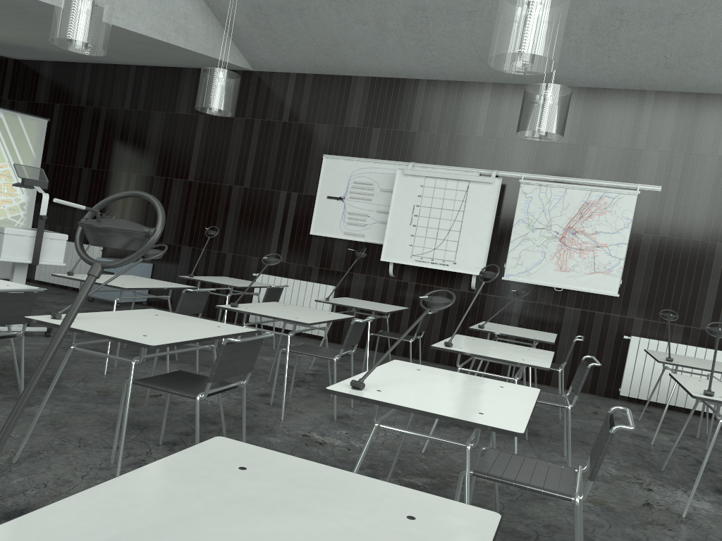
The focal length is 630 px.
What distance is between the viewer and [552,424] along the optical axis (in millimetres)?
5043

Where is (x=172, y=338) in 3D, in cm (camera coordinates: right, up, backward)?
(-83, -30, -276)

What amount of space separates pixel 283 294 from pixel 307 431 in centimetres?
394

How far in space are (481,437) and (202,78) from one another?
156 inches

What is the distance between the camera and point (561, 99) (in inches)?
186

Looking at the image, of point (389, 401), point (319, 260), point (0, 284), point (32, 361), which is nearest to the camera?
point (389, 401)

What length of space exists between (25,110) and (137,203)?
2542 millimetres

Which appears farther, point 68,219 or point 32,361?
point 68,219

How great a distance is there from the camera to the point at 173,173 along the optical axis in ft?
27.6

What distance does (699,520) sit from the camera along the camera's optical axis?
3.34 meters

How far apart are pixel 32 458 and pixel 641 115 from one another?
630cm

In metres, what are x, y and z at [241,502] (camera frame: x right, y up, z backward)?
(-0.23, -0.44, -1.19)

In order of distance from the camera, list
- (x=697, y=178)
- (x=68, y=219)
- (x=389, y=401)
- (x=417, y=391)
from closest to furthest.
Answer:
(x=389, y=401) < (x=417, y=391) < (x=697, y=178) < (x=68, y=219)

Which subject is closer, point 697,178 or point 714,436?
point 714,436

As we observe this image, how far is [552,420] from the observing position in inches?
204

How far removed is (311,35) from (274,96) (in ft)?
3.76

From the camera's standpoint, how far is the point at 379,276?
24.3ft

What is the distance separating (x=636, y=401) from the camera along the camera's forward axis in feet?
21.3

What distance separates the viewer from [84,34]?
412 centimetres

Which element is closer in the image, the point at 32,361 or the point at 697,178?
the point at 32,361

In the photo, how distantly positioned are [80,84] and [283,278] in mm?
4334

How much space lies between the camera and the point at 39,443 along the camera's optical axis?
3.06 metres

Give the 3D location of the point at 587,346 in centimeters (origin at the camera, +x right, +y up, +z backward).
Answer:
(241, -81, -666)
